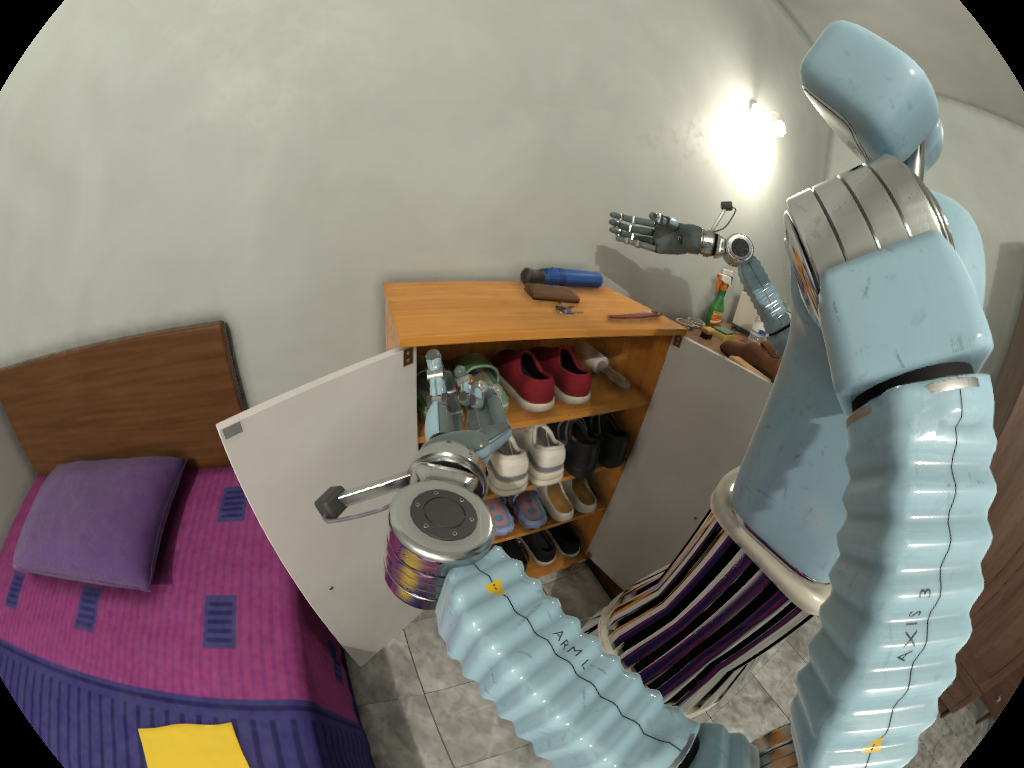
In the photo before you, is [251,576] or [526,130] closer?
[251,576]

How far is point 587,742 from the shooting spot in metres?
0.097

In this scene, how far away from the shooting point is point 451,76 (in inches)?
23.05

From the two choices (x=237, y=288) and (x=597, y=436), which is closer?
(x=237, y=288)

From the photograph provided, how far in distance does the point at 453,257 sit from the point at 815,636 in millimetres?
902

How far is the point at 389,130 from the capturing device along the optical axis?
60.9cm

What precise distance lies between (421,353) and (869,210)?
0.902 m

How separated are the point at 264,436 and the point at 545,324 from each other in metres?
0.488

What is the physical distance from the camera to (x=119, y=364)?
49.9cm

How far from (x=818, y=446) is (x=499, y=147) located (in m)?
0.850

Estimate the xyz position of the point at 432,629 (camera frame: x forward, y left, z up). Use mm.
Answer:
(947, 259, -799)

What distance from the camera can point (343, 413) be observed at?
0.457m

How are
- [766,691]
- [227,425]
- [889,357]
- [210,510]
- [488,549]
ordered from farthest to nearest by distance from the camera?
[766,691], [210,510], [227,425], [488,549], [889,357]

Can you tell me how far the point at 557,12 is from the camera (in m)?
0.550

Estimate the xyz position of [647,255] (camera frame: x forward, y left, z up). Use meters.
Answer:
(1.060, -0.446, 0.423)

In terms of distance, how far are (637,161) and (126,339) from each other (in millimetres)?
1477

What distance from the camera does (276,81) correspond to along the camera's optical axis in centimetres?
43.6

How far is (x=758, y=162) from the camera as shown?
1038 millimetres

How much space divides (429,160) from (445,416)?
638 millimetres

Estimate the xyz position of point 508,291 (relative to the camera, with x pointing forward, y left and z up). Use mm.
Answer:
(809, 8, 215)

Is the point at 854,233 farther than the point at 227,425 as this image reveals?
No

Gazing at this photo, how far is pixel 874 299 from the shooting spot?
92 millimetres

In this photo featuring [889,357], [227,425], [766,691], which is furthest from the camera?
[766,691]
